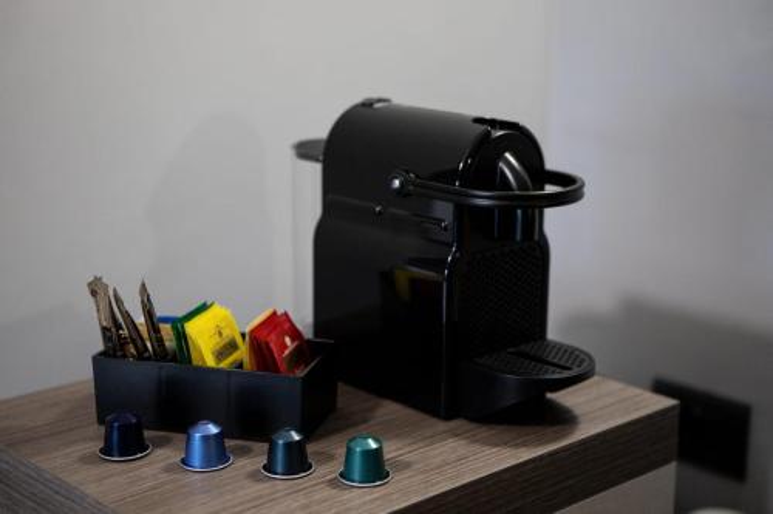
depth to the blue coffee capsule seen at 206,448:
4 feet
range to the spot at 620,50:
5 feet
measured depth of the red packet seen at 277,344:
4 feet
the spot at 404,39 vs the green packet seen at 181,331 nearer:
The green packet seen at 181,331
